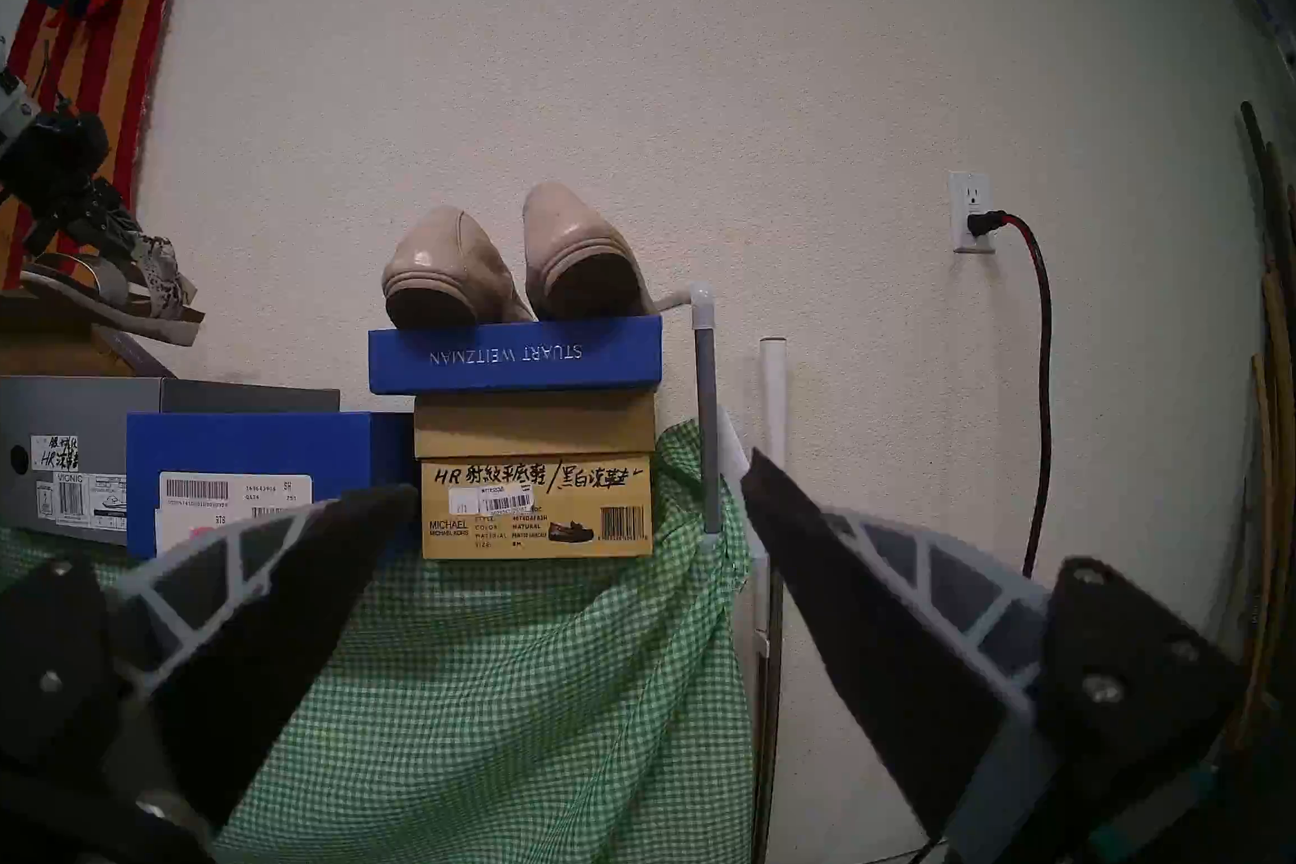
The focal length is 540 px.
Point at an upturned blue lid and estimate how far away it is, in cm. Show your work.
Location: (518, 353)
Opposite edges: (368, 365), (662, 351)
Span in pixels = sqrt((662 - 368)^2 + (365 - 351)^2) = 294 px
Physical span ≈ 16.7 cm
Distance from the camera = focal length * physical span / span in pixels = 540 * 16.7 / 294 = 30.7 cm
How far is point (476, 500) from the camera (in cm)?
32.5
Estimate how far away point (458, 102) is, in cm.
67.0
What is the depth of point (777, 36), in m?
0.679
